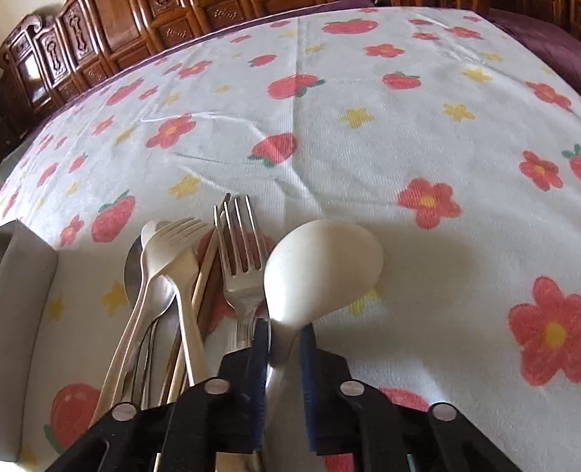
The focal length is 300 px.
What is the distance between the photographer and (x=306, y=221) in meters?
0.16

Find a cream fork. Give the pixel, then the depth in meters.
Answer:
(178,244), 0.144 meters

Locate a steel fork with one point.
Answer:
(242, 258)

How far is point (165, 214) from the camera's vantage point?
0.20 m

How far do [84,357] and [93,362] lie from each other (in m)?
0.01

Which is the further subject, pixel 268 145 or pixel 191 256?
pixel 268 145

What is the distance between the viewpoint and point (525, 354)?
0.313 ft

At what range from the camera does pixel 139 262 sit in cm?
15.3

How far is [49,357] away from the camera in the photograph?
154mm

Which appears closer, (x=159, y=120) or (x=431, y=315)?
(x=431, y=315)

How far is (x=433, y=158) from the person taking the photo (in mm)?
170

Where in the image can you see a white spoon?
(324, 263)

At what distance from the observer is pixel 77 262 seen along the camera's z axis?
198mm

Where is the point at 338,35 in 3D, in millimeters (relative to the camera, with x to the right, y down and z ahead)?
(63, -262, 324)

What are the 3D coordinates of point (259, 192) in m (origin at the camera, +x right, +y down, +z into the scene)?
(-0.019, -0.027, 0.185)

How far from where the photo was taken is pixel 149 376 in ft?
0.43

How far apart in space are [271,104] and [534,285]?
237mm

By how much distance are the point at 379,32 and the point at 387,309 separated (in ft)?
1.17

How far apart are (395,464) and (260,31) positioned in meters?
0.53

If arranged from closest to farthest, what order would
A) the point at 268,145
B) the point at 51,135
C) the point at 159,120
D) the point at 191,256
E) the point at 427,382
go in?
the point at 427,382 → the point at 191,256 → the point at 268,145 → the point at 159,120 → the point at 51,135
